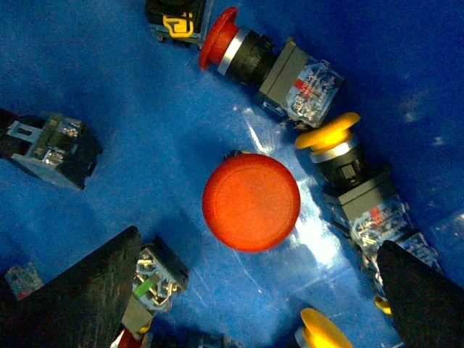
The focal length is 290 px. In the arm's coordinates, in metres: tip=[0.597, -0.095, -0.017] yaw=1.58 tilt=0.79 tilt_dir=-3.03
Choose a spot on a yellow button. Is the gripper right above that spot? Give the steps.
Yellow button: at (330, 136)
Going straight down, the gripper lands at: (257, 239)
Gap right in the picture ≈ 0.037 m
Gap up in the picture ≈ 0.054 m
Picture right, in the arm's axes = (cos(yaw), sin(yaw)) = (cos(1.58), sin(1.58)) = (-0.009, 1.000)
Picture up, in the arm's axes = (-sin(yaw), cos(yaw)) = (-1.000, -0.009)
Move = gap right * picture right + gap up * picture up = 0.037 * (-0.009, 1.000) + 0.054 * (-1.000, -0.009) = (-0.054, 0.037) m
New position = tip + move = (0.597, -0.095) + (-0.054, 0.037) = (0.543, -0.058) m
Length of the move = sqrt((-0.054)^2 + 0.037^2) = 0.065 m
Lined up (within 0.02 m)? 0.065 >= 0.02, so no
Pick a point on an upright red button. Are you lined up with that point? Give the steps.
Upright red button: at (251, 201)
Going straight down, the gripper lands at: (257, 239)
Gap right in the picture ≈ -0.002 m
Gap up in the picture ≈ 0.014 m
Picture right, in the arm's axes = (cos(yaw), sin(yaw)) = (cos(1.58), sin(1.58)) = (-0.009, 1.000)
Picture up, in the arm's axes = (-sin(yaw), cos(yaw)) = (-1.000, -0.009)
Move = gap right * picture right + gap up * picture up = -0.002 * (-0.009, 1.000) + 0.014 * (-1.000, -0.009) = (-0.014, -0.002) m
New position = tip + move = (0.597, -0.095) + (-0.014, -0.002) = (0.583, -0.097) m
Length of the move = sqrt((-0.014)^2 + (-0.002)^2) = 0.014 m
Lined up (within 0.02 m)? 0.014 < 0.02, so yes
